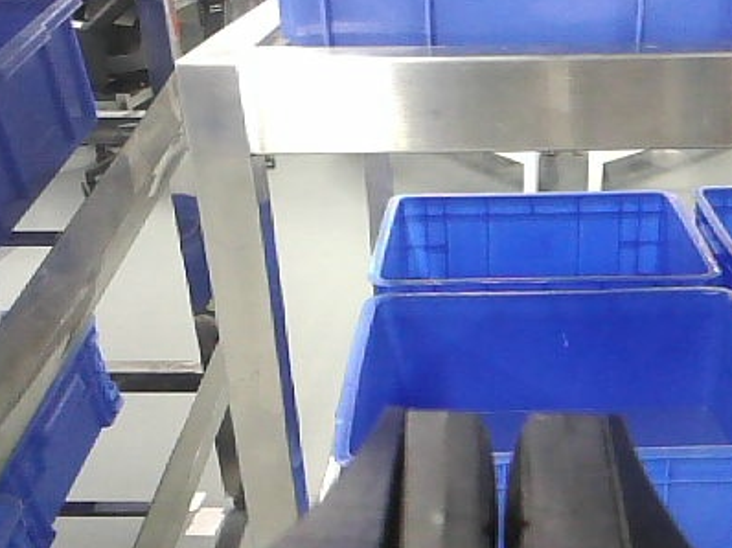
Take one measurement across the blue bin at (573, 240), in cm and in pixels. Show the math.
Real size ≈ 42.2 cm
Edge pixels: (377, 244), (701, 239)
Size in pixels = √((701 - 377)² + (244 - 239)²) = 324 px
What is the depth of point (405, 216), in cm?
132.3
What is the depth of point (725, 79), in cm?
55.0
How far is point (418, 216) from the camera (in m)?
1.33
